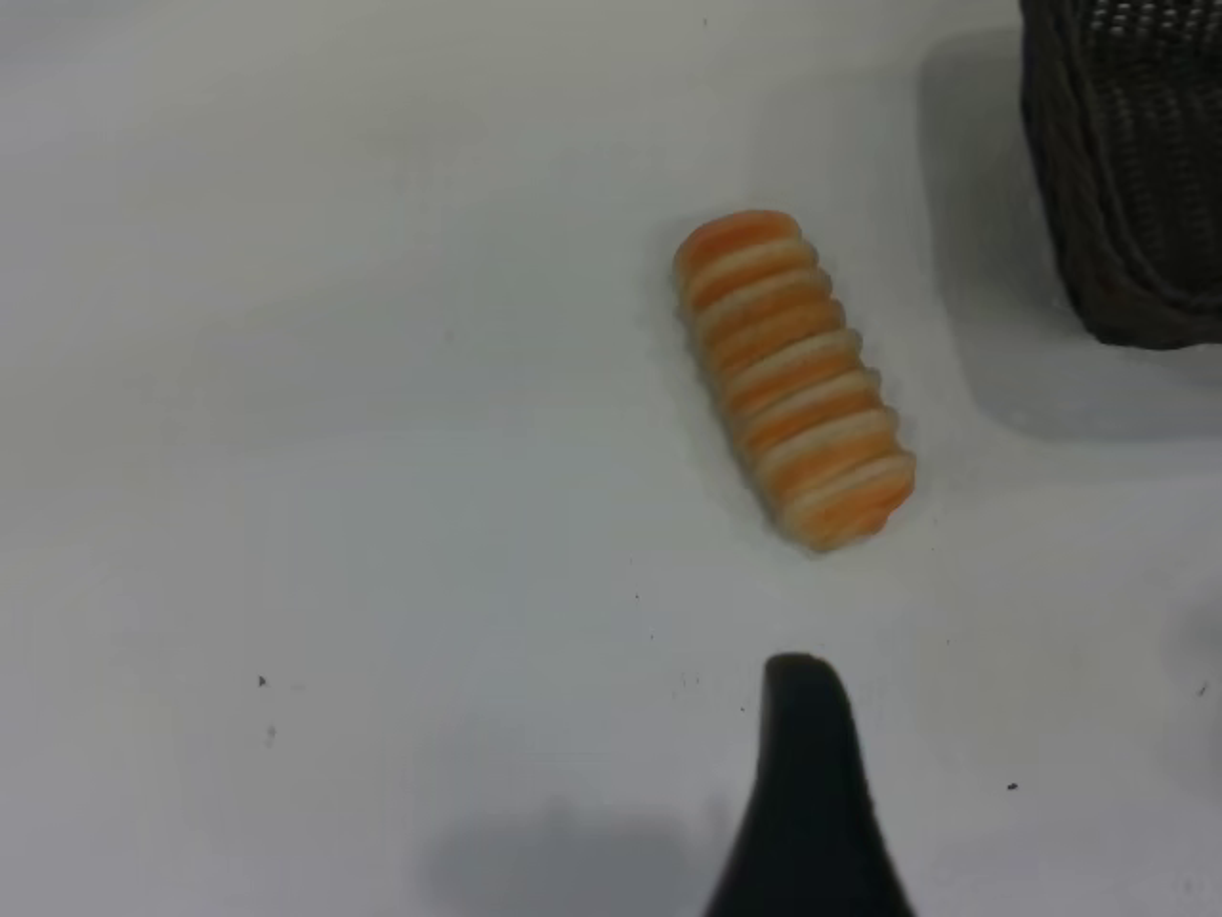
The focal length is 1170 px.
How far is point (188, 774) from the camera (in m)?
0.457
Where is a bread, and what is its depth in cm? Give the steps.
Position in the image: (808, 419)
Endpoints: (719, 219), (864, 538)
Span in the image = √((864 − 719)² + (538 − 219)²) = 350 px
Real span ≈ 14.6 cm
Depth = focal length × real span / span in the image = 1170 × 14.6 / 350 = 48.8 cm
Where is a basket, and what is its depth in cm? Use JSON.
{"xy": [1121, 75], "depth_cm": 53.1}
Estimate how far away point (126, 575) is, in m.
0.479
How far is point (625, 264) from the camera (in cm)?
52.0
